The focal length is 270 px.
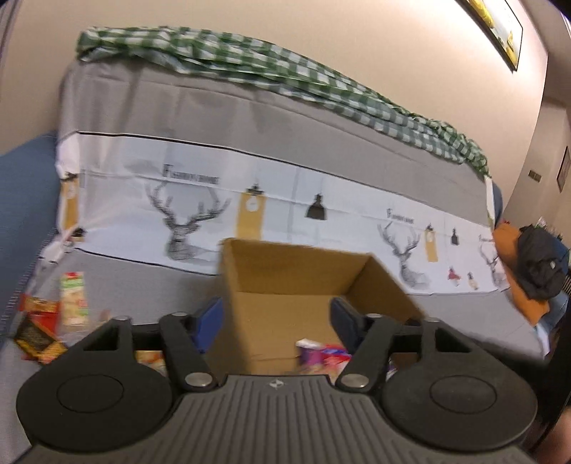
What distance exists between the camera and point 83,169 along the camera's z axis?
0.457 m

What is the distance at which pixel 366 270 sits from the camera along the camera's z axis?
488 mm

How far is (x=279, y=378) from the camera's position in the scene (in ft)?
0.203

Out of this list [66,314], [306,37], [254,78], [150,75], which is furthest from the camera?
[306,37]

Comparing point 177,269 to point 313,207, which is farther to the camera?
point 313,207

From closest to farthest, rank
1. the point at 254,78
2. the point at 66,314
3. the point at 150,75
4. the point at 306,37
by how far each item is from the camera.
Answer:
the point at 66,314 → the point at 150,75 → the point at 254,78 → the point at 306,37

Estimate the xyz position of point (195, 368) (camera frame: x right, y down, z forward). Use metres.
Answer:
(-0.023, 0.036, 0.065)

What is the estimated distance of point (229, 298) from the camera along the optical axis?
288 mm

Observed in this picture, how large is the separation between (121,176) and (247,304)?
39.3 centimetres

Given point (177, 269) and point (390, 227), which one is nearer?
point (177, 269)

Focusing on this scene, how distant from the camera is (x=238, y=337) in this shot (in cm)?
24.0

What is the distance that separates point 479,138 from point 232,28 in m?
1.276

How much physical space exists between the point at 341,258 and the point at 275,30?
690 millimetres

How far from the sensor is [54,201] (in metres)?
0.353

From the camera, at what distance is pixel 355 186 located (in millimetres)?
709

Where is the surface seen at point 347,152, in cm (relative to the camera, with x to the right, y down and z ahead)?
(18.8, -23.8, 68.2)

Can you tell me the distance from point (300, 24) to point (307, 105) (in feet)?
1.073

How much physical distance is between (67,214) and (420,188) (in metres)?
0.993

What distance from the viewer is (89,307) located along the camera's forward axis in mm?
319

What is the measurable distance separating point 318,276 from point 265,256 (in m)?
0.115

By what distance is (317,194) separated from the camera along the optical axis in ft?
2.207

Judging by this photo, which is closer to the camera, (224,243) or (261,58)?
(224,243)

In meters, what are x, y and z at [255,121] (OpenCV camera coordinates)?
(-0.054, -0.276, 0.576)
